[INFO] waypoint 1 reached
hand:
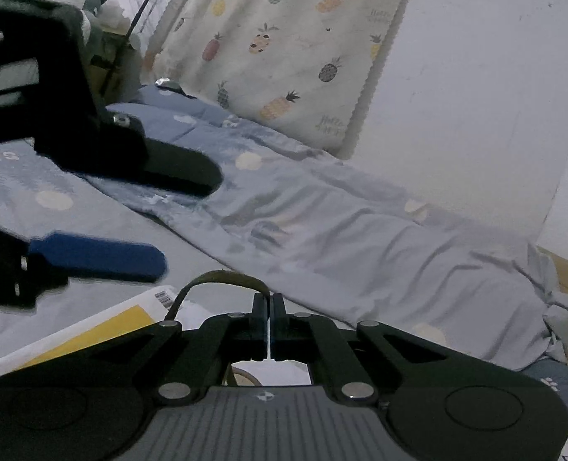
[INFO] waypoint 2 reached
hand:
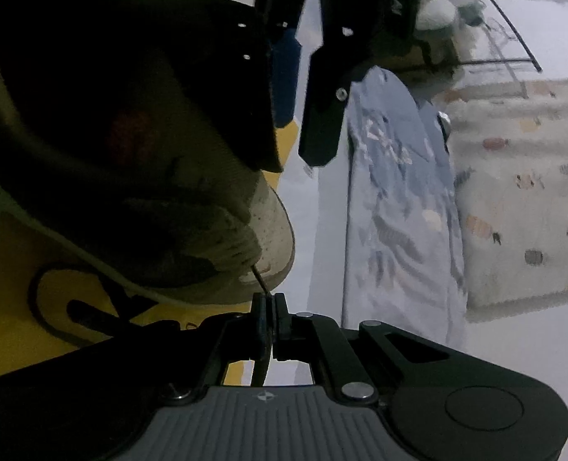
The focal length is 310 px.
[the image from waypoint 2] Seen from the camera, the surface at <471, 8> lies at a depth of 0.963 m.
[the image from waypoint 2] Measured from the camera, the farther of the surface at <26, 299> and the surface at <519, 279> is the surface at <519, 279>.
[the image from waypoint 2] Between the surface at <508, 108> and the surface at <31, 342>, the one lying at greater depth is the surface at <508, 108>.
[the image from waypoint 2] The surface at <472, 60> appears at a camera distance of 1.241 m.
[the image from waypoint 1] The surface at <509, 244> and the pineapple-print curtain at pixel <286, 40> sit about 1.240 m from each other.
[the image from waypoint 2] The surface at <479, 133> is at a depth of 1.156 m.
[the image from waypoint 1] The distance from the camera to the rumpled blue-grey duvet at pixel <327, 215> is 0.823 m.
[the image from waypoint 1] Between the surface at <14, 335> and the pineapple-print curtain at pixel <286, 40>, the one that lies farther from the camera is the pineapple-print curtain at pixel <286, 40>.
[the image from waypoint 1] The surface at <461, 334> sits 0.650 m from the camera.
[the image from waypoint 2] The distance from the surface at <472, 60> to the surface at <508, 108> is 0.340 m.
